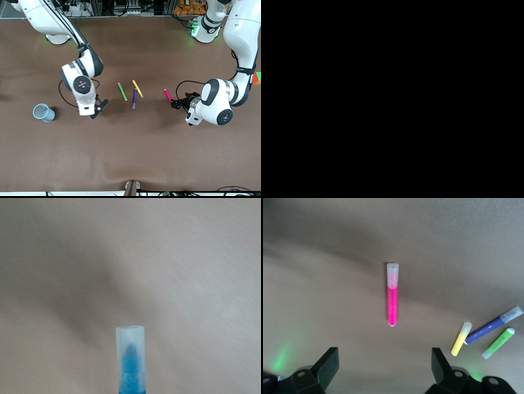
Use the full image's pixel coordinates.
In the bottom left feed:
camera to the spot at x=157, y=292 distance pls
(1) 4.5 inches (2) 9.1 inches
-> (2)
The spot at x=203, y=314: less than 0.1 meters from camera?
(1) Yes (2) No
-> (2)
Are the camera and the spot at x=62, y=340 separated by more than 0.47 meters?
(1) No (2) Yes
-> (1)
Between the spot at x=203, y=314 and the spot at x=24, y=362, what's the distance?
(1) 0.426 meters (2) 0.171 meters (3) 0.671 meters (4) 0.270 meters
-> (2)
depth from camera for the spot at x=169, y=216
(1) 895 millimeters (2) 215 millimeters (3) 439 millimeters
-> (2)
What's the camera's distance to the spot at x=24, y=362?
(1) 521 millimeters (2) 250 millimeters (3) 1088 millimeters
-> (2)
